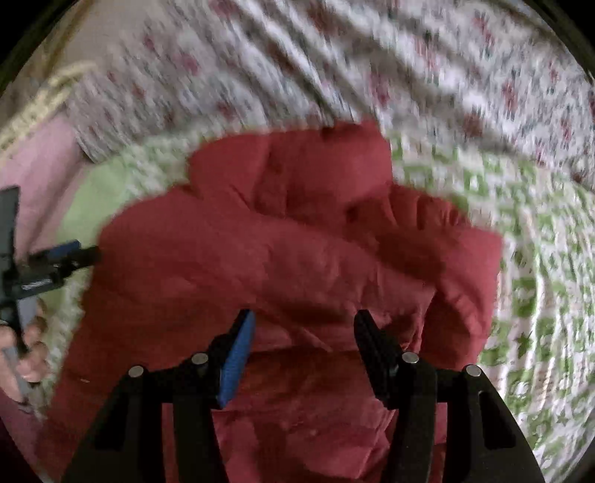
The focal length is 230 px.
Can you tell how far the surface at (x=295, y=361) is from the camera? 13.9 centimetres
The surface at (x=264, y=107) — depth? 27.7 centimetres
Compare the surface at (x=141, y=150) with the surface at (x=444, y=344): which one is closer to the camera? the surface at (x=444, y=344)
Is the surface at (x=369, y=404) or is the surface at (x=335, y=342) the farther one from the camera? the surface at (x=335, y=342)
If I'm looking through this camera, how far away is the surface at (x=484, y=353)? 13.0 centimetres
What's the 3D distance the surface at (x=295, y=361) to the surface at (x=264, y=107)? 31.6 centimetres
